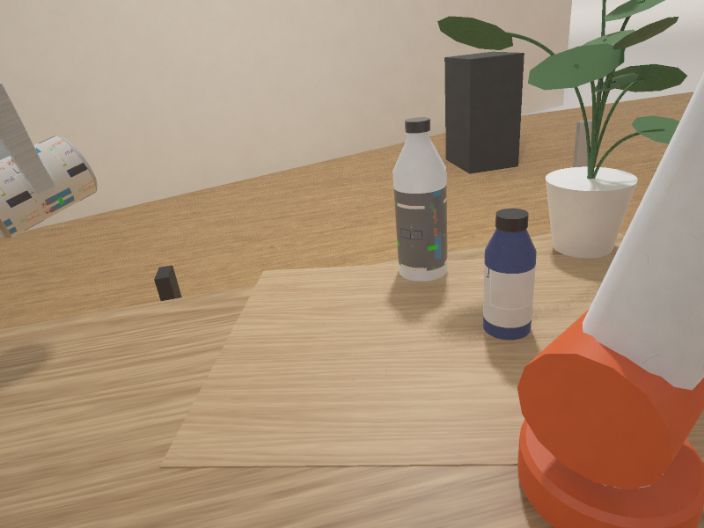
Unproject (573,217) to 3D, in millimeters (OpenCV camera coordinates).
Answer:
(284, -59, 619)

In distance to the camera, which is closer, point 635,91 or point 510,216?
point 510,216

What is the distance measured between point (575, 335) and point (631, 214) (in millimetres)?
2549

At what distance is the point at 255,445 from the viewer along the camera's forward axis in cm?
40.1

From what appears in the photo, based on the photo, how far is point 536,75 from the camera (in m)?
0.446

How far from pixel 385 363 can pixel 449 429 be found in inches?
4.12

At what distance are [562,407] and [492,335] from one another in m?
0.227

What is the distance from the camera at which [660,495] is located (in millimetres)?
288

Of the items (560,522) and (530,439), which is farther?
(530,439)

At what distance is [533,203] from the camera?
8.960 feet

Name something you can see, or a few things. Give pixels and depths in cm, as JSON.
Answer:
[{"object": "bottle", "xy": [509, 277], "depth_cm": 46.6}]

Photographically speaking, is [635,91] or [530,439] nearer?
[530,439]

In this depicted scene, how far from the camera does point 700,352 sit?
23.6 centimetres

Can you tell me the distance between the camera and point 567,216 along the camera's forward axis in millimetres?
624

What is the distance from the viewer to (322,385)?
1.518 feet

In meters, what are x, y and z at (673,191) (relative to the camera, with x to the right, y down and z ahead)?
(0.143, -0.032, 0.215)

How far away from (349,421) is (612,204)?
42.5 centimetres

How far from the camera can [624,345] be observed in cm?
25.3
